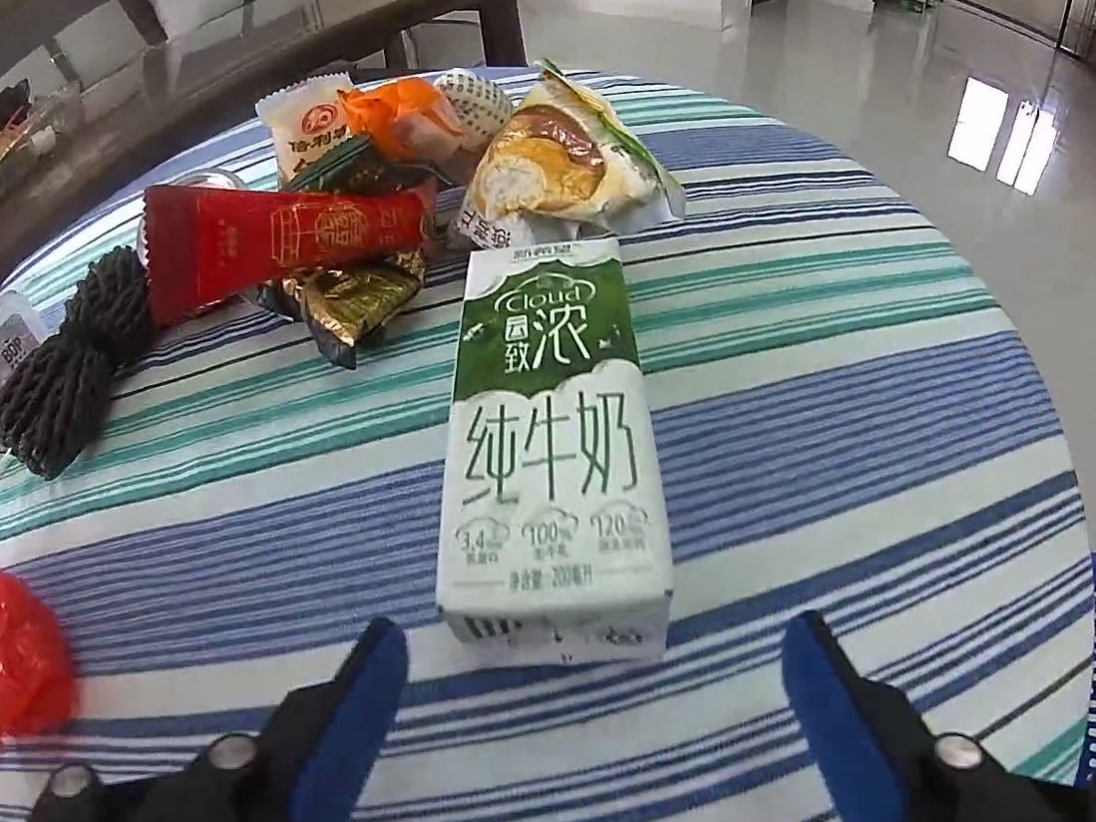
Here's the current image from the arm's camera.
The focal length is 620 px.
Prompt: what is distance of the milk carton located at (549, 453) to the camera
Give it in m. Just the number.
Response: 0.128

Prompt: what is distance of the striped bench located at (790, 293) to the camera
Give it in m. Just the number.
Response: 0.217

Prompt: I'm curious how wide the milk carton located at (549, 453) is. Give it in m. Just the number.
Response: 0.045

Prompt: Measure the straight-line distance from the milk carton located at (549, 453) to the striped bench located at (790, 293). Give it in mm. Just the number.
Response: 139

